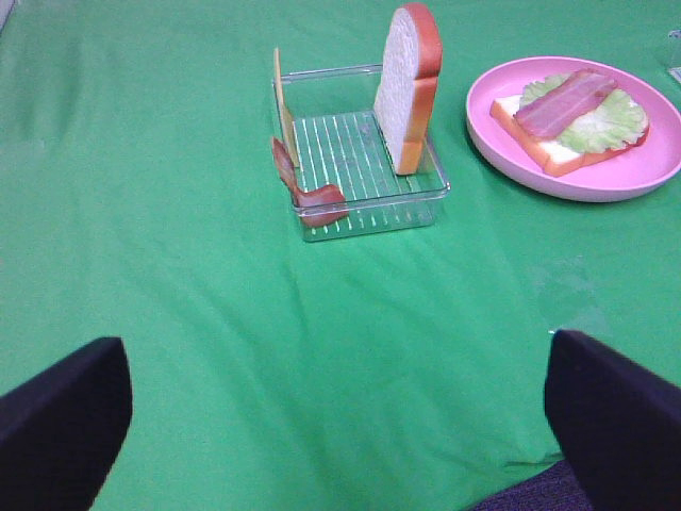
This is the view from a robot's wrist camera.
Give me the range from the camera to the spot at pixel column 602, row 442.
100 mm
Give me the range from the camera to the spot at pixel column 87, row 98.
602 mm
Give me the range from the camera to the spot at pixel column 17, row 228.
479 mm
